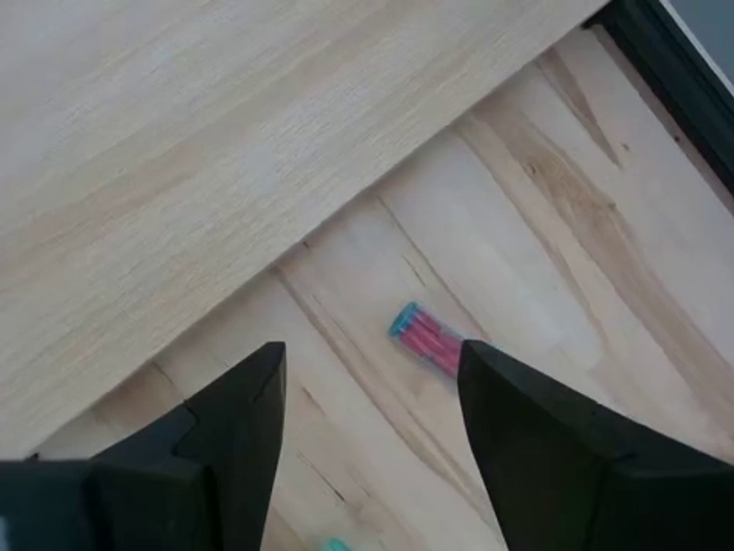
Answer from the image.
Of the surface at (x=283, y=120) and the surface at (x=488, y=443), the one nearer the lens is the surface at (x=488, y=443).
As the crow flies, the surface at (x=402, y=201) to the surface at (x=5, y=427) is twenty-two centimetres.
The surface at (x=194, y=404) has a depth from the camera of seven centimetres.
